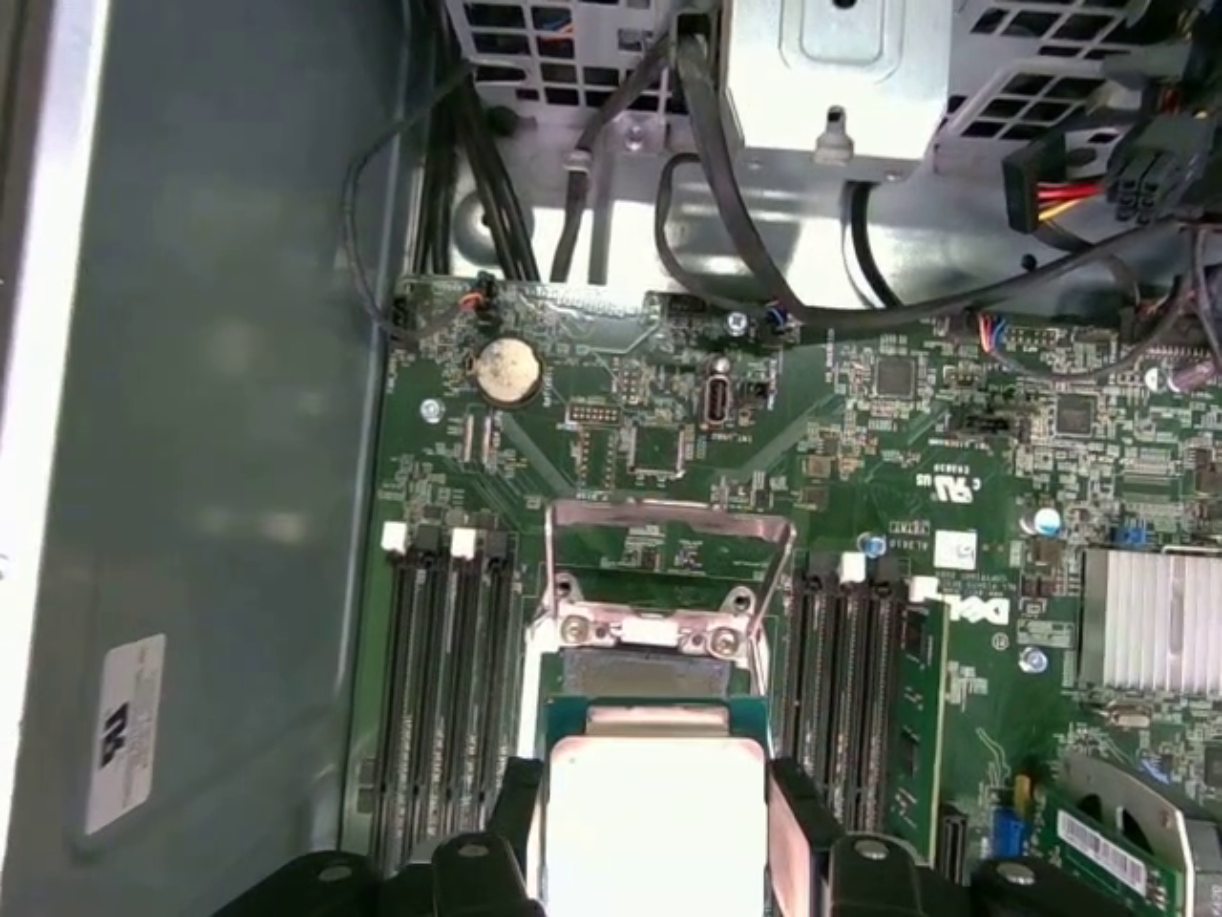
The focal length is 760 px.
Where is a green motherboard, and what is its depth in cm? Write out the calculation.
Pixel: (913, 463)
Edges: (365, 573), (1085, 585)
Size in the image = sqrt((1085 - 365)**2 + (585 - 573)**2) = 720 px
Physical size ~ 22.6 cm
Depth = focal length * physical size / size in the image = 760 * 22.6 / 720 = 23.9 cm
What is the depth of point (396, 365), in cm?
24.2
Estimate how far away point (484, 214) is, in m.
0.257
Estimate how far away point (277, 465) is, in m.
0.178
